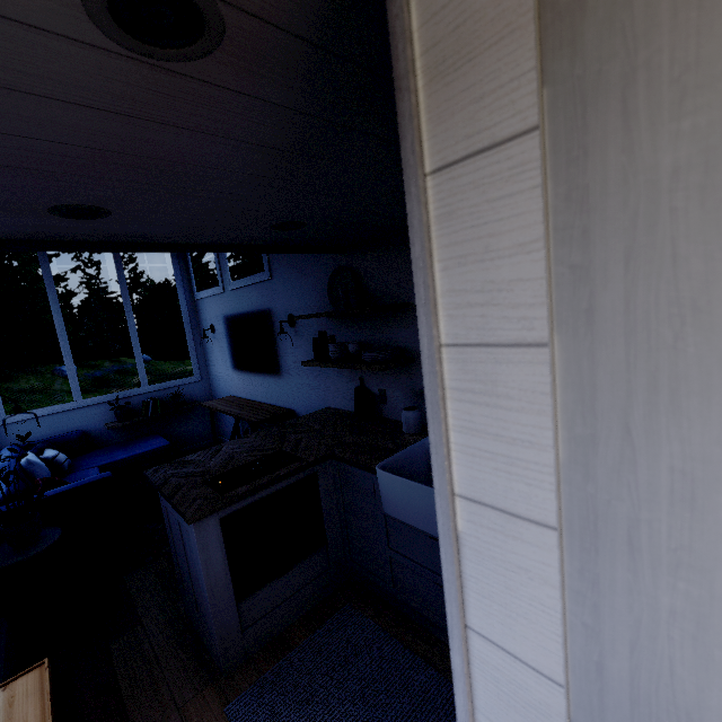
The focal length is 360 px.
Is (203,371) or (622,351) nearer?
(622,351)

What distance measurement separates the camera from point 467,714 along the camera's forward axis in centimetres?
58

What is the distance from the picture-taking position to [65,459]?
4.33 meters

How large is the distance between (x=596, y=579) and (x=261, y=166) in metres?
1.42

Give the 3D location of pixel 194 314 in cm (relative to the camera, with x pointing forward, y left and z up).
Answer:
(607, 280, 79)

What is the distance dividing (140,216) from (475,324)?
70.0 inches

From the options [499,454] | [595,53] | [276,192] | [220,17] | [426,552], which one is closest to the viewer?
[595,53]

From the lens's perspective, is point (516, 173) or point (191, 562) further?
point (191, 562)

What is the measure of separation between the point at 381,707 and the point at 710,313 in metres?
2.42

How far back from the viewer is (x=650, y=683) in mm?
390

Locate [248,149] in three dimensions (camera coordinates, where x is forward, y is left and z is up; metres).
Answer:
(1.14, 0.35, 0.67)

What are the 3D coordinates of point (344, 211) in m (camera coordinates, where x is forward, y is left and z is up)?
(2.01, 0.09, 0.83)

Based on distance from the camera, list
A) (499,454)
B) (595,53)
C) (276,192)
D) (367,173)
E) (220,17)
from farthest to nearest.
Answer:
(276,192)
(367,173)
(220,17)
(499,454)
(595,53)

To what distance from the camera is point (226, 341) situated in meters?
5.45

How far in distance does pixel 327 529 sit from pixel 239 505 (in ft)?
2.49

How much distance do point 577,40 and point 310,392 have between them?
12.5 feet

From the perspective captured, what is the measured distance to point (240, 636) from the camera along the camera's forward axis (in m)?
2.20

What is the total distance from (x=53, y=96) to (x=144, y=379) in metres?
5.56

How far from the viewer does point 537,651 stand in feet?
1.57

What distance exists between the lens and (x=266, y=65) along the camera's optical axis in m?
0.77

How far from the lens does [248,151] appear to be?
116 centimetres

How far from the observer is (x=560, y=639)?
1.48 ft
